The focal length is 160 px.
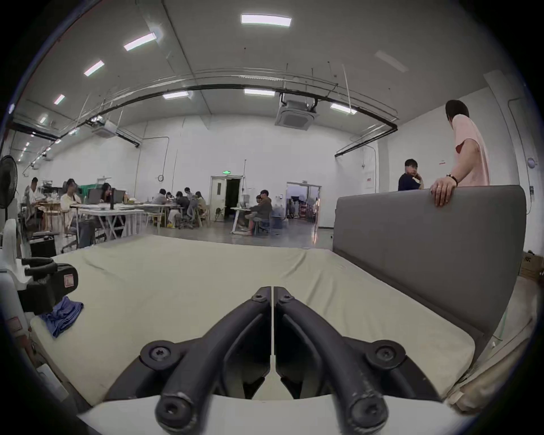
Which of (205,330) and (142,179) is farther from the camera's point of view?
(142,179)

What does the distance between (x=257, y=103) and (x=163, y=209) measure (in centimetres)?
570.2

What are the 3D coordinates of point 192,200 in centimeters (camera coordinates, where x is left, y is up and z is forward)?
(241.9, 51.6, 450.2)

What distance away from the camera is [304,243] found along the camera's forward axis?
13.779 ft

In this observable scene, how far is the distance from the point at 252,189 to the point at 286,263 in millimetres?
6351

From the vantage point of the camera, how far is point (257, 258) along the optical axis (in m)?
1.081

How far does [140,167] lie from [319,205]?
9.458 m

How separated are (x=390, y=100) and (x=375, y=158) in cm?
314.3

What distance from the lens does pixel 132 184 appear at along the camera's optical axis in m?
6.310

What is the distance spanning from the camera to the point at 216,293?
57.5 cm

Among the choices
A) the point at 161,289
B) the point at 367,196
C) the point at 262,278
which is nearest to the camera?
the point at 161,289

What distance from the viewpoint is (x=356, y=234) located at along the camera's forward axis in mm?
1082

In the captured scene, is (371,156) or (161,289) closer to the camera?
(161,289)

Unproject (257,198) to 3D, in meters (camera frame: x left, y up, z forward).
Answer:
(0.415, 0.565, 4.765)

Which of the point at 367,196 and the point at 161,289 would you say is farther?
the point at 367,196

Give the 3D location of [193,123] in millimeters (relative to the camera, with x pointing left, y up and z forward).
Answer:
(3917, 4661, 6524)

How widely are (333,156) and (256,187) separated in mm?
4123

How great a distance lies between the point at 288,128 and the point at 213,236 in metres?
6.209

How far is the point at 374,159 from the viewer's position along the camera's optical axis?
657.8 cm

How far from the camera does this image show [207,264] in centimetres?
86.7

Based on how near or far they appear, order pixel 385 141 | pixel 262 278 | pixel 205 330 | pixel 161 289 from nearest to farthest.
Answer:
pixel 205 330, pixel 161 289, pixel 262 278, pixel 385 141

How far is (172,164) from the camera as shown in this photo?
6551mm

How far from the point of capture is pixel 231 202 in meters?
7.217
